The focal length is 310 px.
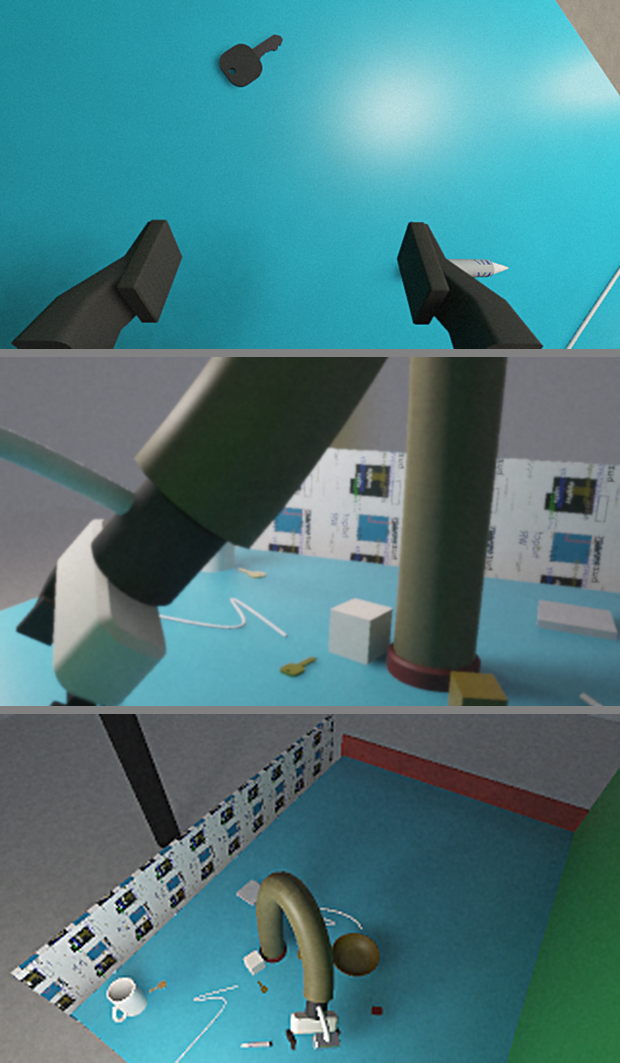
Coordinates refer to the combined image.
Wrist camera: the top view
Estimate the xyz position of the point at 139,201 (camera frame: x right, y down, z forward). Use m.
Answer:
(-0.099, 0.015, 0.180)

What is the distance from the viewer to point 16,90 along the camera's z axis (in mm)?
162

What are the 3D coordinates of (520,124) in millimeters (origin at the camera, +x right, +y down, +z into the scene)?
(176, -42, 258)

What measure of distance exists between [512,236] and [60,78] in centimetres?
33.6

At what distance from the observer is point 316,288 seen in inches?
8.39

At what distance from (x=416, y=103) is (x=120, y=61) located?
0.638 ft

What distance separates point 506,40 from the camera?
0.250 metres

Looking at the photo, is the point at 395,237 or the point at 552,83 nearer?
the point at 395,237

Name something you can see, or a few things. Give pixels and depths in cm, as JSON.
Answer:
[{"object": "key", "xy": [247, 60], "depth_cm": 19.1}]

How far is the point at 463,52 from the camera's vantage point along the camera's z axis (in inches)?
9.42

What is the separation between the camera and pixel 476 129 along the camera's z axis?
24.6cm

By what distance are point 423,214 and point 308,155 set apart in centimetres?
10.1

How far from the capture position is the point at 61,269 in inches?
6.70

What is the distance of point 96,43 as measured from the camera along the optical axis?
17.1cm

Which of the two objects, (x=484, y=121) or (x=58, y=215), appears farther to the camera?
(x=484, y=121)

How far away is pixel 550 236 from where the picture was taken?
0.273 metres

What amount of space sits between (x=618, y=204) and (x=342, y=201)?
28.4cm

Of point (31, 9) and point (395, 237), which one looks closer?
point (31, 9)
